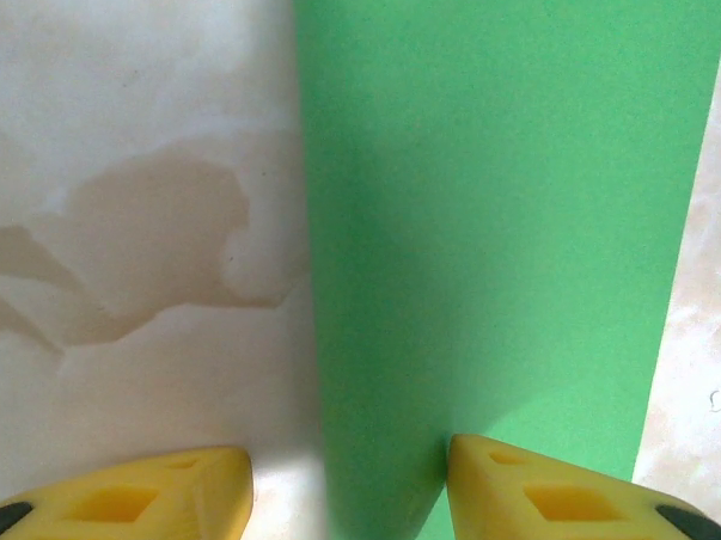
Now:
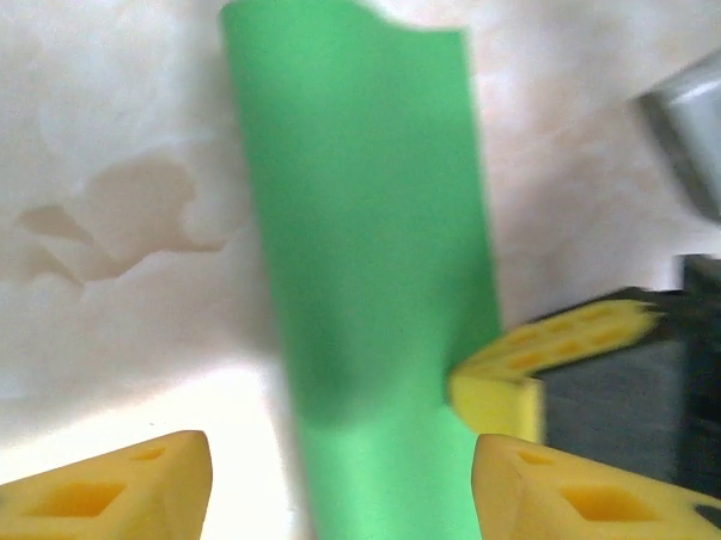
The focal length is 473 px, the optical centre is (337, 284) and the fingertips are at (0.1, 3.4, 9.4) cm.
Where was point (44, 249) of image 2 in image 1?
[0, 295]
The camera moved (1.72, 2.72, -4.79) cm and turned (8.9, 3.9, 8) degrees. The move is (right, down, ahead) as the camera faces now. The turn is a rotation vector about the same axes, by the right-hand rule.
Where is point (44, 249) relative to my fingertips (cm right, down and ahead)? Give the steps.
Match in image 1: (0, 295)
Lens distortion: small
Without the rotation = (0, 295) rotated by (-8.9, -3.9, -8) degrees = (-50, 425)
Shift in y = 425 - 249 = 176 px
Pixels from centre = 425 - 284 = 141 px
Depth = (focal length * move down - pixels from centre * move ahead) / shift = (473 * 2.72 - 141 * (-4.79)) / 176 = (1286.56 - (-675.39)) / 176 = 1961.95 / 176 = 11.1 cm
Right of the camera = (x - centre x) * depth / focal length = (44 - 337) * 11.1 / 473 = -6.9 cm
Down from the camera = (y - centre y) * depth / focal length = (249 - 284) * 11.1 / 473 = -0.8 cm
From the fingertips = (right, down, depth) - fingertips = (-6.9, -0.8, 11.1) - (0.1, 3.4, 9.4) = (-7.0, -4.2, 1.7) cm
Between the fingers? no
